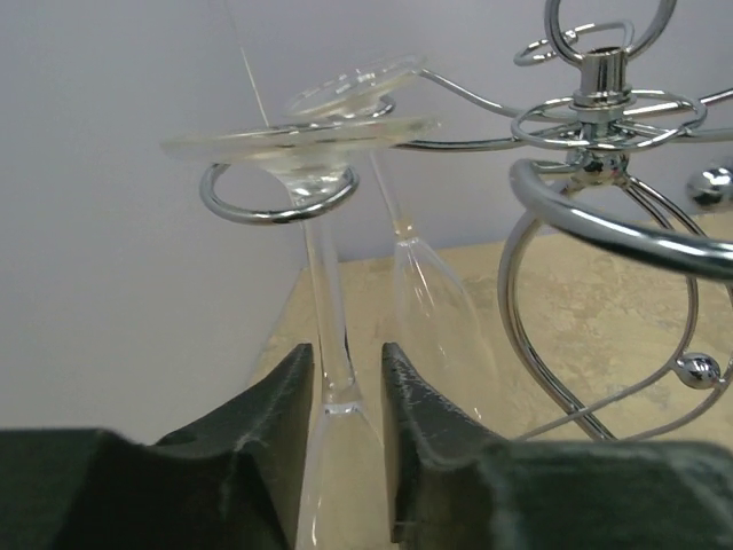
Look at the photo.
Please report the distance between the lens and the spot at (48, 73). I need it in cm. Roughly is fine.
36 cm
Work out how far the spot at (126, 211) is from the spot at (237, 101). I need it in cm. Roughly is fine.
32 cm
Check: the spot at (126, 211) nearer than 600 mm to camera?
Yes
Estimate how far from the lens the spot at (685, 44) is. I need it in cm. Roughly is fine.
61 cm
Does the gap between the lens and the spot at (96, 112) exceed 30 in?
No
